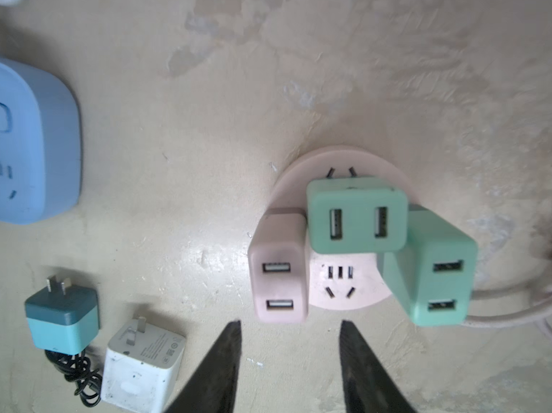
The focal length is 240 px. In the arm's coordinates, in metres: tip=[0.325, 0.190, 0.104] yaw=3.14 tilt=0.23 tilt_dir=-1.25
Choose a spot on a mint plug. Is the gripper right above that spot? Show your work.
Mint plug: at (357, 215)
Spot straight below the gripper: (295, 309)
Offset right in the image ~ 0.025 m
Offset up in the image ~ 0.044 m
Image right, in the arm's axes = (cos(yaw), sin(yaw)) = (cos(3.14), sin(3.14)) = (-1.000, 0.002)
Image up, in the arm's axes = (-sin(yaw), cos(yaw)) = (-0.002, -1.000)
Move = offset right * image right + offset up * image up = 0.025 * (-1.000, 0.002) + 0.044 * (-0.002, -1.000) = (-0.025, -0.044) m
Target = tip + move = (0.325, 0.190) + (-0.025, -0.044) = (0.300, 0.146) m
Length of the move = sqrt((-0.025)**2 + (-0.044)**2) = 0.051 m
Lined up (within 0.02 m)? 0.051 >= 0.02, so no
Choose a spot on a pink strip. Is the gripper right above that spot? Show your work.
Pink strip: at (351, 287)
Spot straight below the gripper: (295, 309)
Offset right in the image ~ 0.034 m
Offset up in the image ~ -0.017 m, after correcting for the viewing angle (in raw pixels, the point is above the landing spot)
Image right, in the arm's axes = (cos(yaw), sin(yaw)) = (cos(3.14), sin(3.14)) = (-1.000, 0.002)
Image up, in the arm's axes = (-sin(yaw), cos(yaw)) = (-0.002, -1.000)
Move = offset right * image right + offset up * image up = 0.034 * (-1.000, 0.002) + (-0.017) * (-0.002, -1.000) = (-0.034, 0.017) m
Target = tip + move = (0.325, 0.190) + (-0.034, 0.017) = (0.291, 0.207) m
Length of the move = sqrt((-0.034)**2 + 0.017**2) = 0.038 m
Lined up (within 0.02 m)? 0.038 >= 0.02, so no
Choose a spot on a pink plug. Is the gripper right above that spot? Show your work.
Pink plug: at (277, 267)
Spot straight below the gripper: (295, 309)
Offset right in the image ~ -0.008 m
Offset up in the image ~ 0.020 m
Image right, in the arm's axes = (cos(yaw), sin(yaw)) = (cos(3.14), sin(3.14)) = (-1.000, 0.002)
Image up, in the arm's axes = (-sin(yaw), cos(yaw)) = (-0.002, -1.000)
Move = offset right * image right + offset up * image up = -0.008 * (-1.000, 0.002) + 0.020 * (-0.002, -1.000) = (0.008, -0.020) m
Target = tip + move = (0.325, 0.190) + (0.008, -0.020) = (0.333, 0.170) m
Length of the move = sqrt(0.008**2 + (-0.020)**2) = 0.022 m
Lined up (within 0.02 m)? 0.022 >= 0.02, so no
